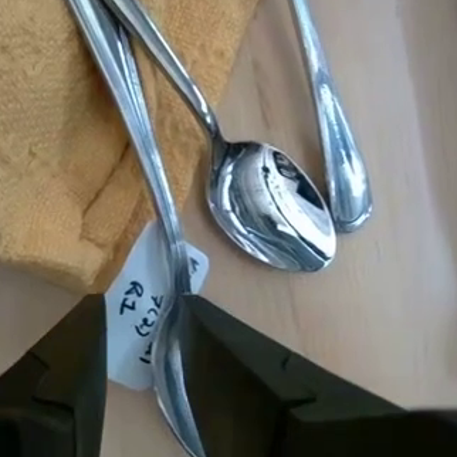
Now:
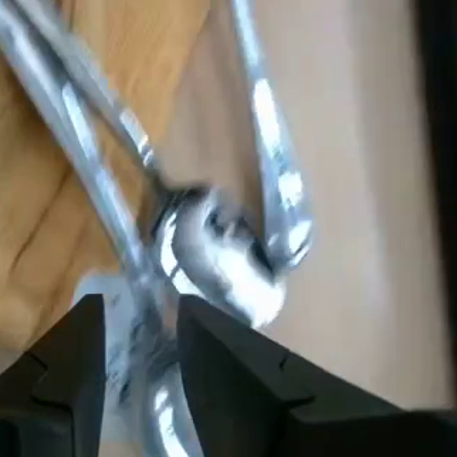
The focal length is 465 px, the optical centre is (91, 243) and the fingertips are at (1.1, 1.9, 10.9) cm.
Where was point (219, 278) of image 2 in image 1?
[273, 213]
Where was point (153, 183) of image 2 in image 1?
[214, 137]
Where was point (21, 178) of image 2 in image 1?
[91, 140]
